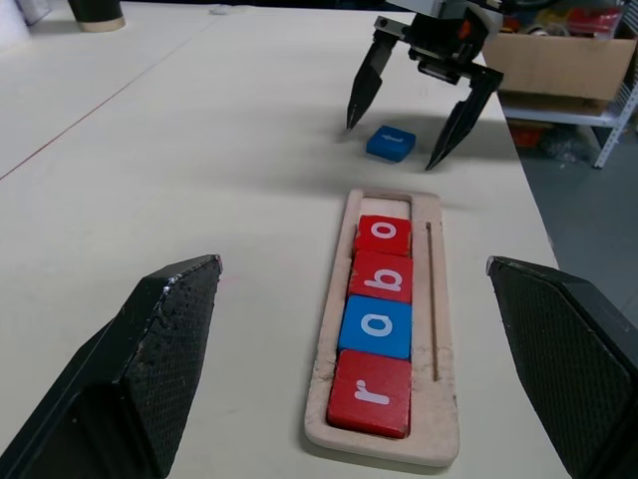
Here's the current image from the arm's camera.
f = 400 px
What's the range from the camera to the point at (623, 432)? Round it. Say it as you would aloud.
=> six centimetres
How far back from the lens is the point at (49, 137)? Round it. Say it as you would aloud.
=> thirty-six centimetres
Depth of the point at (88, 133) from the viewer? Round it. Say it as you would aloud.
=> thirty-seven centimetres
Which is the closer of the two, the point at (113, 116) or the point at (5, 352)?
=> the point at (5, 352)
